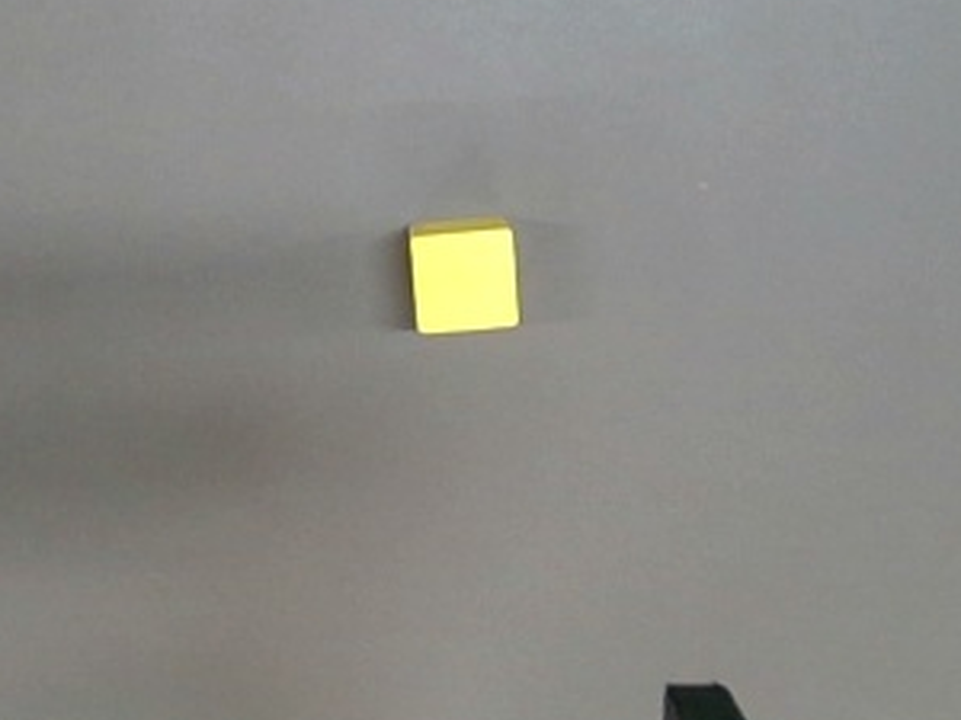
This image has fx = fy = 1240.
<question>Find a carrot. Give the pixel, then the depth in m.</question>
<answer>no carrot visible</answer>
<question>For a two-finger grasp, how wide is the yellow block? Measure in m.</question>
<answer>0.054</answer>
